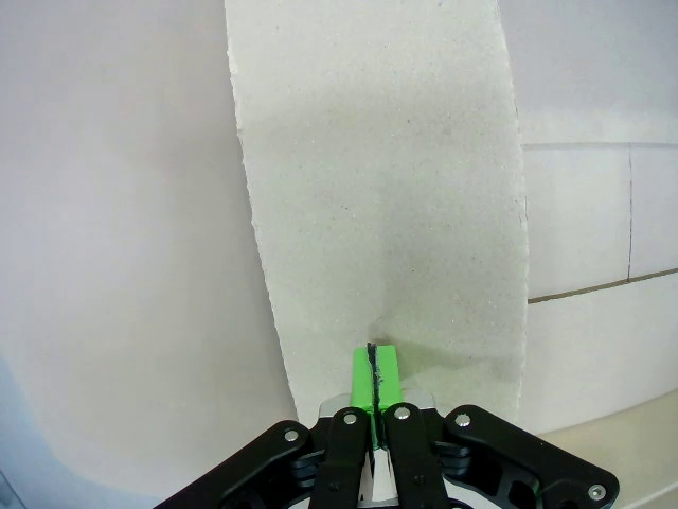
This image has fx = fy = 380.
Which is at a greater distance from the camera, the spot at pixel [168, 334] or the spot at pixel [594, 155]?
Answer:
spot at pixel [168, 334]
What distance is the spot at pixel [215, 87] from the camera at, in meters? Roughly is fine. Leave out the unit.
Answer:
0.22
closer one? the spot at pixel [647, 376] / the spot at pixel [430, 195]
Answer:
spot at pixel [430, 195]
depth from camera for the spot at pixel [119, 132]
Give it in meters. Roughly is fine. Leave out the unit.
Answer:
0.23
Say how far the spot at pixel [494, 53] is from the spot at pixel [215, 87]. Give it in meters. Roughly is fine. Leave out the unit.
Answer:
0.17
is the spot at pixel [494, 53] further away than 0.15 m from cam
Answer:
No
